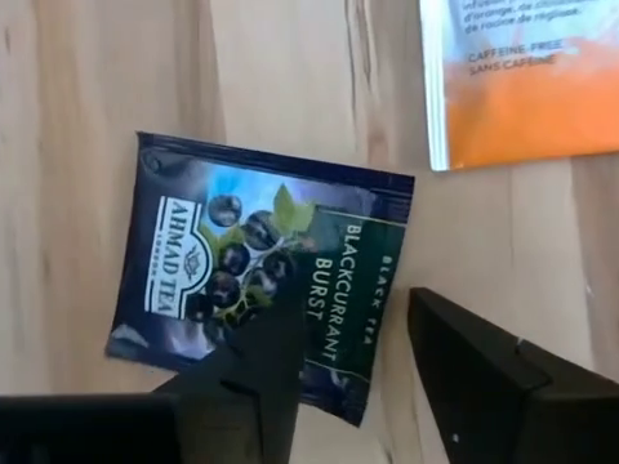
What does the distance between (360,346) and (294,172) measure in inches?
1.77

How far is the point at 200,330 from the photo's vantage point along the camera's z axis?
11.0 cm

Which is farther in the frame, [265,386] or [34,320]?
[34,320]

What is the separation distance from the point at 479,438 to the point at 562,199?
2.31 inches

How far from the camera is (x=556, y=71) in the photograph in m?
0.088

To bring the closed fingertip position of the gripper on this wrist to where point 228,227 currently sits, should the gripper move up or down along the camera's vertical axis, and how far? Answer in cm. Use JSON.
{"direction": "up", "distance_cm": 2.0}

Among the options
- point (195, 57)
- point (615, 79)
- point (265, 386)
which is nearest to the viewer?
point (265, 386)

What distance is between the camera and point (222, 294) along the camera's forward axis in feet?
0.352

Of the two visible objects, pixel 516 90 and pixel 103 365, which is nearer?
pixel 516 90

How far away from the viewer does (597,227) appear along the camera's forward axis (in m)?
0.094

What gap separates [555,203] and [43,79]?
0.140 metres

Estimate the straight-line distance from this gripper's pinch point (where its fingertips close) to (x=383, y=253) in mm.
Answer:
17

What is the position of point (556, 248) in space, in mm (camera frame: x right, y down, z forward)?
(59, 4, 97)

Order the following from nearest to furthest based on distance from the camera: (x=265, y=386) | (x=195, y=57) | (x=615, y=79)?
(x=265, y=386) < (x=615, y=79) < (x=195, y=57)

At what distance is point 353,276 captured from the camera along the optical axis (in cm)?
10.0

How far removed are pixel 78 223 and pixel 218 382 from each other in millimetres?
84

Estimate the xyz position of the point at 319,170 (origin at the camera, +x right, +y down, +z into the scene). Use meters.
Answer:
(0.002, -0.015, 0.101)

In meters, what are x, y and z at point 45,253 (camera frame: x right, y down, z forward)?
(-0.077, 0.006, 0.125)

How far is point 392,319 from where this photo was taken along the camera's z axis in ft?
0.350

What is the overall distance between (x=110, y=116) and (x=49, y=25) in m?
0.031

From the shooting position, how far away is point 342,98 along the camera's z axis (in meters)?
0.104

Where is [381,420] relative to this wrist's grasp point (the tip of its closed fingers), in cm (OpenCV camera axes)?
(0.4, 3.1, 0.1)

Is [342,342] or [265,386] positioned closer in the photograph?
[265,386]

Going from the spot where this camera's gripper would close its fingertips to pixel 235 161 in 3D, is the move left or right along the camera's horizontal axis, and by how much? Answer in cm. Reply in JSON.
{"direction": "left", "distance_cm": 3.3}

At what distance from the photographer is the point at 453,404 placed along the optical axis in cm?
7.9

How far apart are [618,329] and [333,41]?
0.321 ft

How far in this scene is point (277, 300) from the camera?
10.4cm
